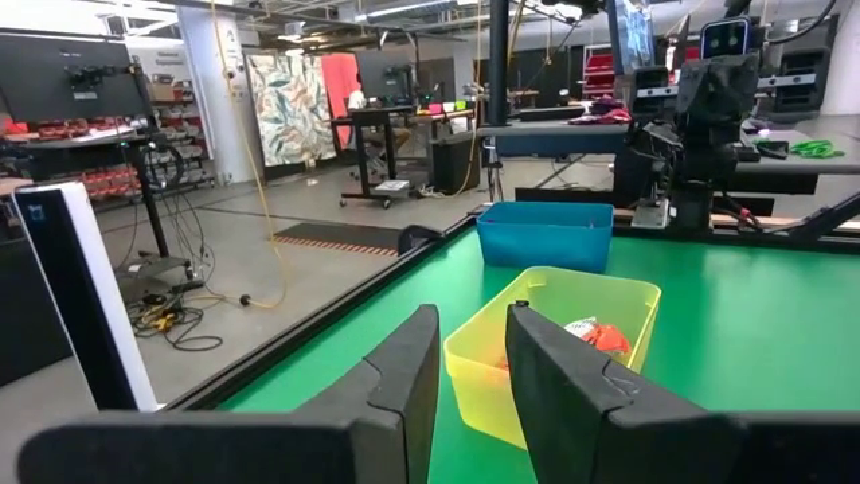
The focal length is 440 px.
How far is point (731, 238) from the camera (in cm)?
63.9
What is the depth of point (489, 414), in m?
0.31
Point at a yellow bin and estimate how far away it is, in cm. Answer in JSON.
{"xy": [571, 296], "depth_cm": 43.5}
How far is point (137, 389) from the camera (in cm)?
151.0
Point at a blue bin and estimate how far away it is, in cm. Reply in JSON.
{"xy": [532, 233], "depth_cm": 58.9}
